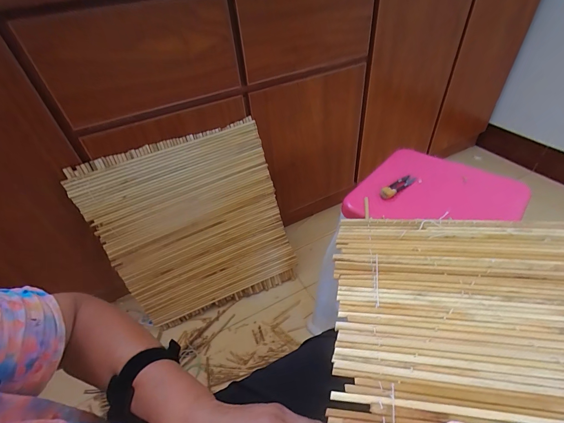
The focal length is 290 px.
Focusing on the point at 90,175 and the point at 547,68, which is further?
the point at 547,68

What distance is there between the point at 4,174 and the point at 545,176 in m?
1.797

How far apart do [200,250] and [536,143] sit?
1.454 meters

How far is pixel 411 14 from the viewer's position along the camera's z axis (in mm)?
876

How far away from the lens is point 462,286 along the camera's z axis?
11.28 inches

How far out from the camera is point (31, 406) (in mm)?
251

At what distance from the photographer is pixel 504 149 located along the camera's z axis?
52.32 inches

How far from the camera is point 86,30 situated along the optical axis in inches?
18.03

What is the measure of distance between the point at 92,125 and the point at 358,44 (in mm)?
677

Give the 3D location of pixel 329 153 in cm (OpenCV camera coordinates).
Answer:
(15.8, -19.3, 96.2)

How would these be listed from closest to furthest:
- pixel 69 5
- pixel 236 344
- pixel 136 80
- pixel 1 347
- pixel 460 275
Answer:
1. pixel 1 347
2. pixel 460 275
3. pixel 69 5
4. pixel 136 80
5. pixel 236 344

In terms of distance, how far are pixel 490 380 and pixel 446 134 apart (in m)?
1.299

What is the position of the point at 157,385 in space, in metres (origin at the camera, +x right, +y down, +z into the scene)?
(-0.123, 0.172, 0.286)

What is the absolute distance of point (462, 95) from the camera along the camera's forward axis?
3.844 ft

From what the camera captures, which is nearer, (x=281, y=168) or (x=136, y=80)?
(x=136, y=80)

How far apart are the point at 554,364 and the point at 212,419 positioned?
281mm

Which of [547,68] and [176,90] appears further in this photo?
[547,68]

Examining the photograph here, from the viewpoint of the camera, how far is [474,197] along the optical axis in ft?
1.880

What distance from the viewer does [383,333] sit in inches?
10.23

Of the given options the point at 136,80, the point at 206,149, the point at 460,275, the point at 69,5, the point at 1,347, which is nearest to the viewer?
the point at 1,347

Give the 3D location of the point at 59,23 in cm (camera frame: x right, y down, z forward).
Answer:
(-34.4, -29.0, 44.7)

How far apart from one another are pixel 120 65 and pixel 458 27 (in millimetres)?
1044

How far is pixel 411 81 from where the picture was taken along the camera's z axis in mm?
1011
